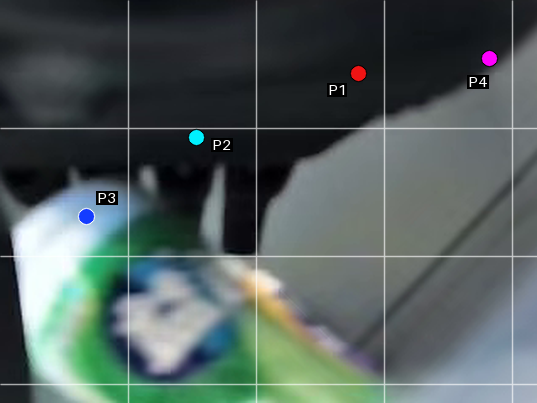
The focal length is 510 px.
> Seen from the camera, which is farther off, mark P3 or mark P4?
mark P3
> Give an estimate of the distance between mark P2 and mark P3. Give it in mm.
65 mm
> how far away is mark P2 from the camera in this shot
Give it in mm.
68 mm
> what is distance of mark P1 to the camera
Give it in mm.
64 mm
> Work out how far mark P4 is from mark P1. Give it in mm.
17 mm
